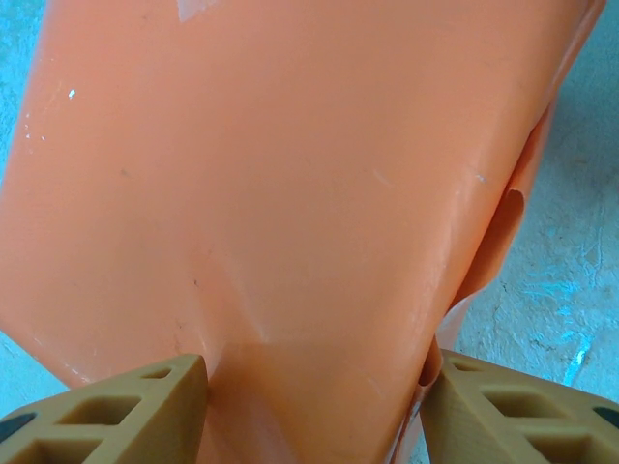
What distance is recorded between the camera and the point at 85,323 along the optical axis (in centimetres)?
11.1

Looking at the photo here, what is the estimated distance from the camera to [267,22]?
96 mm

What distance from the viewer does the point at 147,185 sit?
107 millimetres

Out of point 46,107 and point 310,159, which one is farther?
point 46,107

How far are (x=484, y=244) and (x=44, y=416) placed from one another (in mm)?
88

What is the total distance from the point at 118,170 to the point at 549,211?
14.3 cm

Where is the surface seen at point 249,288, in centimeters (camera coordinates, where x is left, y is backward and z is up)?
(1.3, -8.7, -1.4)

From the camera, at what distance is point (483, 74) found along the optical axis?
7.5cm

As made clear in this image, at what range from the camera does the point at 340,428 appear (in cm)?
7.5

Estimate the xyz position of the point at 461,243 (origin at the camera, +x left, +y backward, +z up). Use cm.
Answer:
(-3.1, -7.4, -0.3)

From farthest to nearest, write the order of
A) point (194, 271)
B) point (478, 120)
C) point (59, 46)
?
1. point (59, 46)
2. point (194, 271)
3. point (478, 120)

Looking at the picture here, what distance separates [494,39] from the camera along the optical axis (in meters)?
0.075

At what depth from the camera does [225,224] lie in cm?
9.3

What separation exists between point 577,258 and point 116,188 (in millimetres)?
150

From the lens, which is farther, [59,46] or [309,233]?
[59,46]

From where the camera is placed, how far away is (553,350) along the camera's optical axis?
12.5 centimetres

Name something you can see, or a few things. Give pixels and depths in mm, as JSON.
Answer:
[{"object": "paper", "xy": [290, 193], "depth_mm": 87}]

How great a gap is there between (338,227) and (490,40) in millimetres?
49
